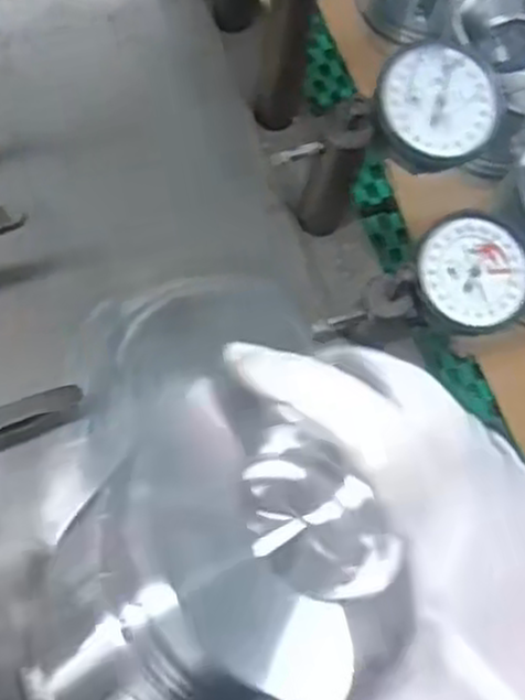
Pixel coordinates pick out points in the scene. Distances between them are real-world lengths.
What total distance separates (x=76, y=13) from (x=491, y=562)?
380mm

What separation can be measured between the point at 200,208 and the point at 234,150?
1.51 inches

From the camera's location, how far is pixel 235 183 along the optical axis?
0.450 m

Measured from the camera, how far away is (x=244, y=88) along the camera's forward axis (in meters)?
0.468

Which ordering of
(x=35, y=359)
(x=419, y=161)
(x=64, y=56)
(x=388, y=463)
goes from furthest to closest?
(x=64, y=56)
(x=35, y=359)
(x=419, y=161)
(x=388, y=463)

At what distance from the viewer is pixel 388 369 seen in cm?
27.7

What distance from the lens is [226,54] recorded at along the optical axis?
47.4cm

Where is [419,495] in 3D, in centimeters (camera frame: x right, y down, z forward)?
(4.2, 3.9, 24.0)

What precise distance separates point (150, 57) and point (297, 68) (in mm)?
98

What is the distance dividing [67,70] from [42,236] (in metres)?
0.103

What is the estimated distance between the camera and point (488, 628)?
231mm

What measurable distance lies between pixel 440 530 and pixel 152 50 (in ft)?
1.107

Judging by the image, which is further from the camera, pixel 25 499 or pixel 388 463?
pixel 25 499

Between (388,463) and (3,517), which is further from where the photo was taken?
(3,517)

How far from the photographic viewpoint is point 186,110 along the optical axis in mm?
468

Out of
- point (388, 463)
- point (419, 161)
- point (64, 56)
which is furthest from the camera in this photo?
point (64, 56)

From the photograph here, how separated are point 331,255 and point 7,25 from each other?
0.220 metres

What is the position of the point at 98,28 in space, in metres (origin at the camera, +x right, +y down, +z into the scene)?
(-0.091, -0.179, 0.479)

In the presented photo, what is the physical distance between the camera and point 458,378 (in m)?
0.587

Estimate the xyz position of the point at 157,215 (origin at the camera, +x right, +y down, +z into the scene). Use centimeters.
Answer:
(-5.4, -6.9, 44.6)

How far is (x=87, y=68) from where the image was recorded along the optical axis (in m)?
0.473

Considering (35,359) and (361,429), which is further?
(35,359)

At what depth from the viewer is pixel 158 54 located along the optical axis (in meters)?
0.476
